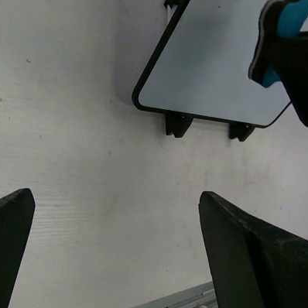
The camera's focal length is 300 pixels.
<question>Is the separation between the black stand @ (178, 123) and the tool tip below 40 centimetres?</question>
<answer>Yes</answer>
